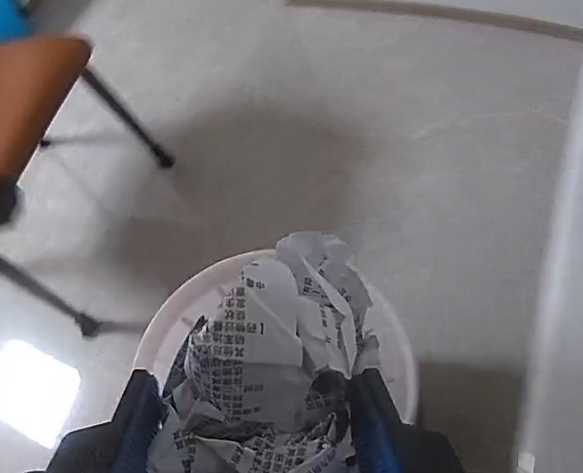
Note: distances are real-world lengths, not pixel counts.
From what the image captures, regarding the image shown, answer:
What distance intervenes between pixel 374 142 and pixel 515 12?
504mm

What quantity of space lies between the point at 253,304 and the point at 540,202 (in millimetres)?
1050

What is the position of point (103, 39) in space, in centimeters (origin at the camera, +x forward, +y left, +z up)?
(155.6, 57.2, 61.5)

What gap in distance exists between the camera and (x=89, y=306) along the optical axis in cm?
116.0

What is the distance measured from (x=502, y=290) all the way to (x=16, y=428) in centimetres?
106.2

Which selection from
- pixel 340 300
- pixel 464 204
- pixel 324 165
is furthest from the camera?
pixel 324 165

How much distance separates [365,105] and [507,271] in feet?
1.611

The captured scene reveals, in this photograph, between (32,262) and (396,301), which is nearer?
(396,301)

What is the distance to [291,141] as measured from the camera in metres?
1.220

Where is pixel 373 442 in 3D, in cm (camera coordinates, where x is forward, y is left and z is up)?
(9.4, -1.5, -3.7)

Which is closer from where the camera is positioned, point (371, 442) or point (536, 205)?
point (371, 442)

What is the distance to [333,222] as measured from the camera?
3.650 ft

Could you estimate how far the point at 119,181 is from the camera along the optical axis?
50.92 inches

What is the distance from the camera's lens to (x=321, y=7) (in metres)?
1.391

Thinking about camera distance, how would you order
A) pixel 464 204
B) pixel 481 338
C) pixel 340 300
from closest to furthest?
1. pixel 340 300
2. pixel 481 338
3. pixel 464 204

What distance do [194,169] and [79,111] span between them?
46.3 centimetres

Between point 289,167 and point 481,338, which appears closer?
point 481,338

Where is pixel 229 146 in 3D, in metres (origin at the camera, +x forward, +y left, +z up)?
(1.256, 0.142, 0.208)

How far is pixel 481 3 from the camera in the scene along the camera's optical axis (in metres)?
1.203

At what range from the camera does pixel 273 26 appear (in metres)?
1.399

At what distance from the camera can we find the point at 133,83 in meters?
1.434

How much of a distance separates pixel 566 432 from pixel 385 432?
0.479ft

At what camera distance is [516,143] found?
1.091 m
